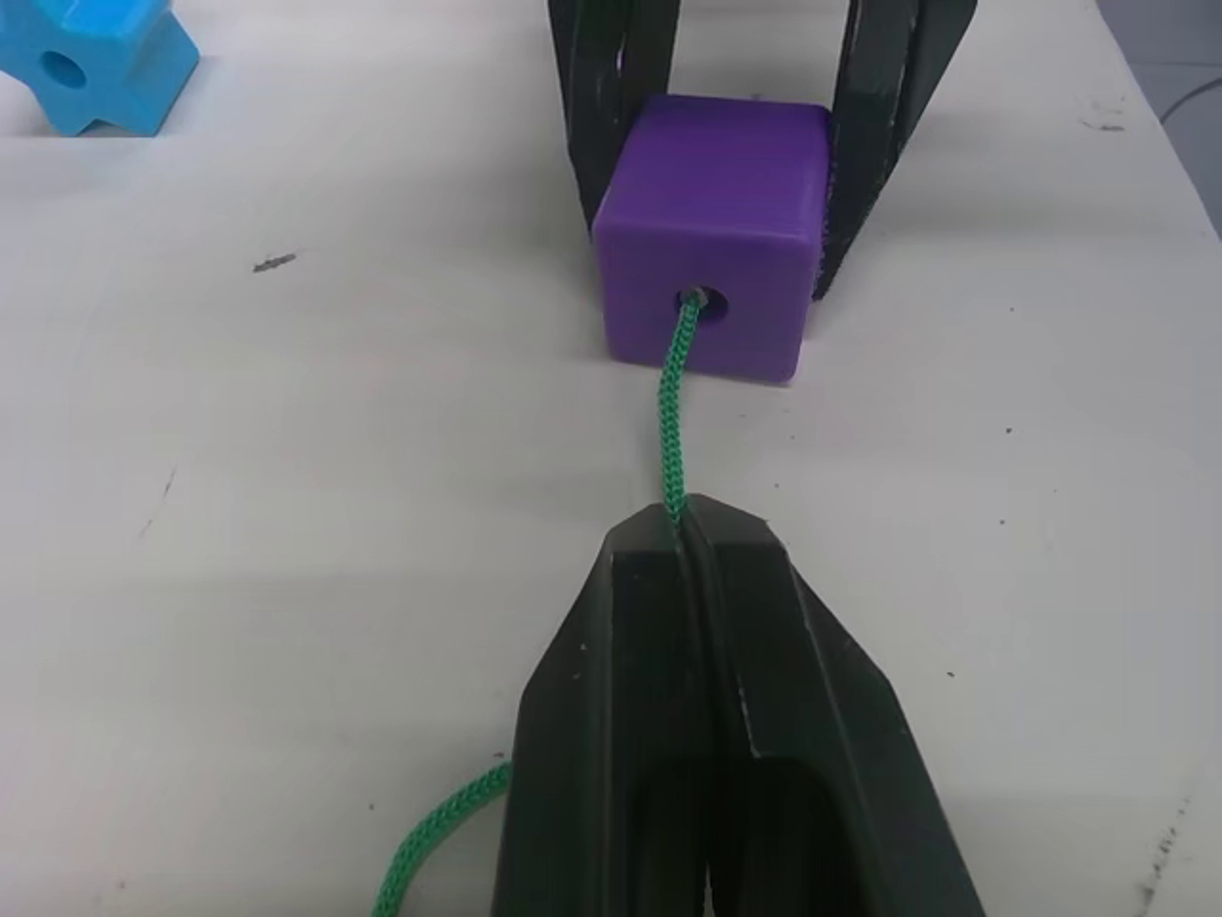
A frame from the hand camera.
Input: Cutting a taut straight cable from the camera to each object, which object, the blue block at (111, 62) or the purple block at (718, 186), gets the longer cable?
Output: the blue block
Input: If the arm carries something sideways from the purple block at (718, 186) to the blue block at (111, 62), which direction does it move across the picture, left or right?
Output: left
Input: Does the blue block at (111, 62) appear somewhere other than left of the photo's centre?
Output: no
